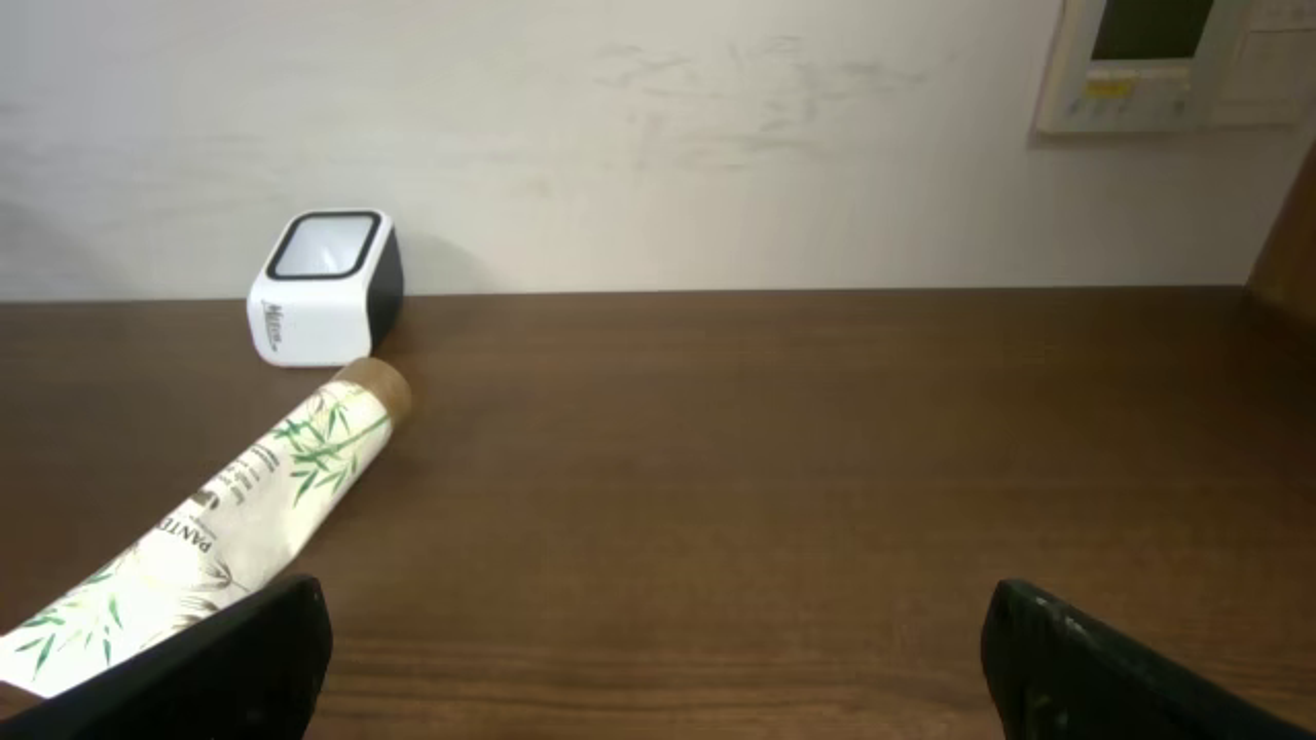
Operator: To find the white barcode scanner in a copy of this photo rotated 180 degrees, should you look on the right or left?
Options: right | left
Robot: right
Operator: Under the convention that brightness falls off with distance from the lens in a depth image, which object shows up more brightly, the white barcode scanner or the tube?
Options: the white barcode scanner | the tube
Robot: the tube
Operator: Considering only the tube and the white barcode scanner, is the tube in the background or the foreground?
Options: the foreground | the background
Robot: the foreground
